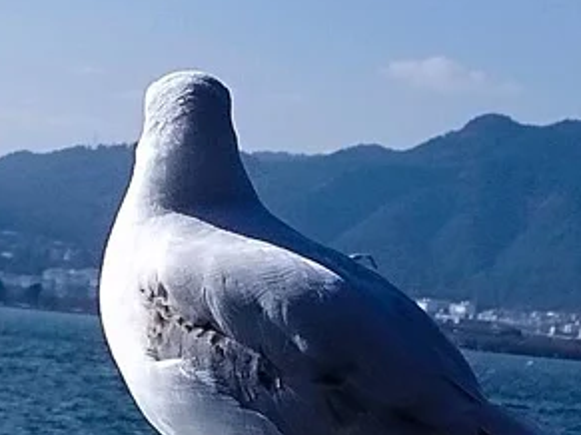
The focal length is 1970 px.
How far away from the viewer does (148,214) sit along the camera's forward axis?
16.6 feet

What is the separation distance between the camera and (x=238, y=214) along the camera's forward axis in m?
5.01

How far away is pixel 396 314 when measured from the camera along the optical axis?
457cm

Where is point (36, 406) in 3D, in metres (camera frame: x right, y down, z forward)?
(-7.98, 5.94, 61.76)

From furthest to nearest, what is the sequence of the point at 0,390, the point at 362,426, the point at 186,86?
the point at 0,390
the point at 186,86
the point at 362,426

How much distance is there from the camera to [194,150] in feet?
16.6

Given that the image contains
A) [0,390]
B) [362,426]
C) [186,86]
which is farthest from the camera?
[0,390]

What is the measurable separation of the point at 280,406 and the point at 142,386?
47cm

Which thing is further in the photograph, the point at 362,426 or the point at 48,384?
the point at 48,384

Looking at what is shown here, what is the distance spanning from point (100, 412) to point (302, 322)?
194 ft

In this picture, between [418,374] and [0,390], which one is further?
[0,390]

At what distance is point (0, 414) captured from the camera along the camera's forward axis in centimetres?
5511

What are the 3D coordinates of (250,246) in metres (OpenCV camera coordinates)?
(-0.10, 0.07, 4.73)

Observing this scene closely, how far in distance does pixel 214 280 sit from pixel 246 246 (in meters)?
0.16

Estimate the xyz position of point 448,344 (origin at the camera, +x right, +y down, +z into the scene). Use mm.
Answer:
(373, 300, 4648)

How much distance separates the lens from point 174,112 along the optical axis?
512 centimetres

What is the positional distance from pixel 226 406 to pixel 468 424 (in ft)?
1.84

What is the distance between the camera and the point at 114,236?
516 centimetres

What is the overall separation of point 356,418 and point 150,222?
919mm

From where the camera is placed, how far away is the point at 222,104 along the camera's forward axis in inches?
202

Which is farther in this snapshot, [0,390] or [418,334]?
[0,390]

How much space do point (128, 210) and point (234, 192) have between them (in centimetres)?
29

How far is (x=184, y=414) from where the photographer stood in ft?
15.2
